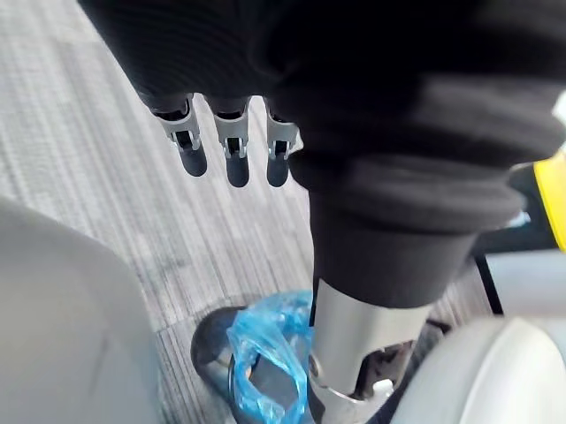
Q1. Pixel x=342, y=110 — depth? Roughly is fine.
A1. ~0.05m

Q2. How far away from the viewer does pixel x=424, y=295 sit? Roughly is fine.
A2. ~0.07m

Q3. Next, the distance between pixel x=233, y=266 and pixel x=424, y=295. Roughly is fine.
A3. ~0.59m

